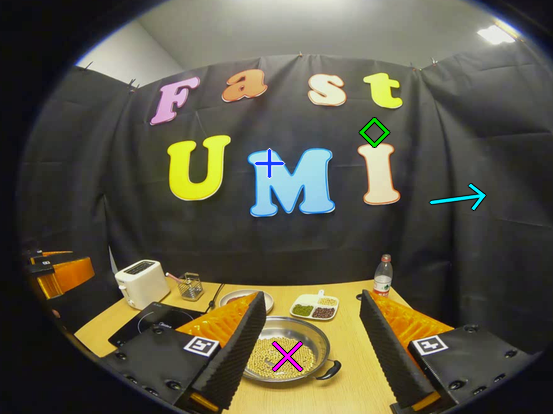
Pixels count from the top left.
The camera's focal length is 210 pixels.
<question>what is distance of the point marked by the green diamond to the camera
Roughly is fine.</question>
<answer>74 centimeters</answer>
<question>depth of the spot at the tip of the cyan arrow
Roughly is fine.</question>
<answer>46 centimeters</answer>
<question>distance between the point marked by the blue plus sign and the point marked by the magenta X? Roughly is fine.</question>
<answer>76 centimeters</answer>
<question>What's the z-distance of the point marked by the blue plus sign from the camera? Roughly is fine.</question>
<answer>80 centimeters</answer>
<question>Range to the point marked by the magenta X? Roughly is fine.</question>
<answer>38 centimeters</answer>
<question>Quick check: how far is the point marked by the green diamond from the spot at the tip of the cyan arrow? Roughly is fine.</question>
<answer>56 centimeters</answer>
